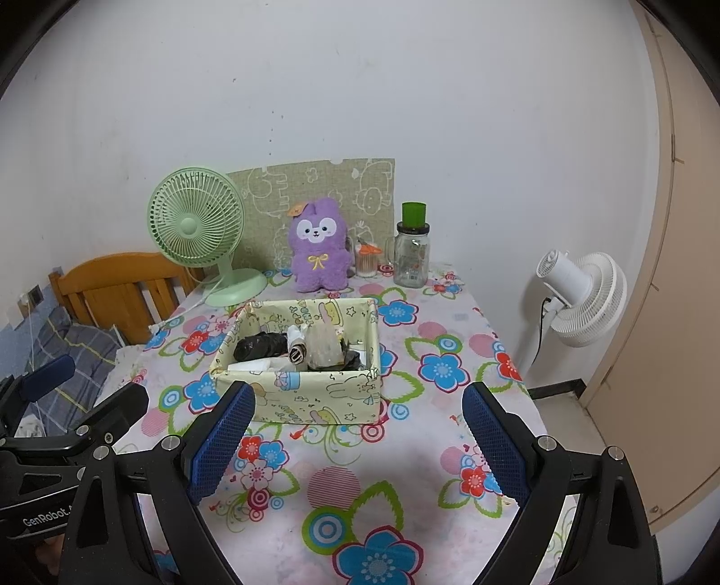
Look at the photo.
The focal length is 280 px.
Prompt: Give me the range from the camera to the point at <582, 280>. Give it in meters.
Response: That's 0.555 meters.

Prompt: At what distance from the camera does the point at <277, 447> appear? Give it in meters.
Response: The depth is 0.302 meters.

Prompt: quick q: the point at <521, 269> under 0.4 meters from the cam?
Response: No.

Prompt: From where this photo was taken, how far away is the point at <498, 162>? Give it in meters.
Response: About 0.587 meters from the camera.

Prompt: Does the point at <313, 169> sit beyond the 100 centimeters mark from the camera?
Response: No.

